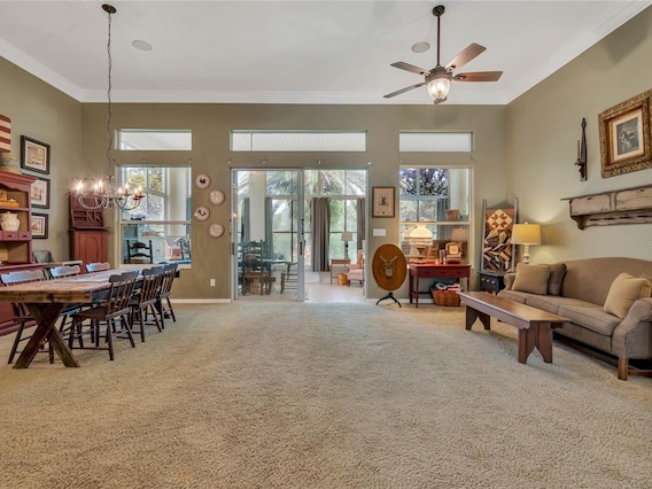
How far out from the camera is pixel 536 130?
5080 mm

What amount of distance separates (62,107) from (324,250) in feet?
21.8

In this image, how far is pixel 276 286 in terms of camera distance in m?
6.08

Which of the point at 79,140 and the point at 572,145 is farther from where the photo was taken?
the point at 79,140

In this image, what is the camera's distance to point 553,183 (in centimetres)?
473

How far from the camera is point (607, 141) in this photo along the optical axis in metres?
3.80

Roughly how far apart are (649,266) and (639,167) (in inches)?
41.9

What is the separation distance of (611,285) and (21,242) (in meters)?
7.14

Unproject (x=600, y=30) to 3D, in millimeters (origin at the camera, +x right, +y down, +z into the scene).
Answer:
(3279, -2557, 3849)

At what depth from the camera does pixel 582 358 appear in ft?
10.4

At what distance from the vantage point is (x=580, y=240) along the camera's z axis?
426 cm

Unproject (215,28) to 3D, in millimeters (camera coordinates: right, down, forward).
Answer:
(-1367, -2662, 3890)

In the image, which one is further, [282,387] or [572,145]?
[572,145]

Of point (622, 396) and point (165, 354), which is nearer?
point (622, 396)

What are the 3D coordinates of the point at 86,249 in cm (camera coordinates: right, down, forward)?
(-411, 9, 539)

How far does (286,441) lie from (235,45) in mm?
4617

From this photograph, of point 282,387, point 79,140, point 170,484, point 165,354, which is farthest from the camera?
point 79,140

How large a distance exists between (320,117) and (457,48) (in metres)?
2.38

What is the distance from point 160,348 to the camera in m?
3.35

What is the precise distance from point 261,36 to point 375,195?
3.05 meters

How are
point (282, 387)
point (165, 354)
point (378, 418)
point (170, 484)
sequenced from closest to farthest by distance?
point (170, 484) < point (378, 418) < point (282, 387) < point (165, 354)

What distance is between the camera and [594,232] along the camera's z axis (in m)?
4.04

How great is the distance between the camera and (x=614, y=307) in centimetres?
293
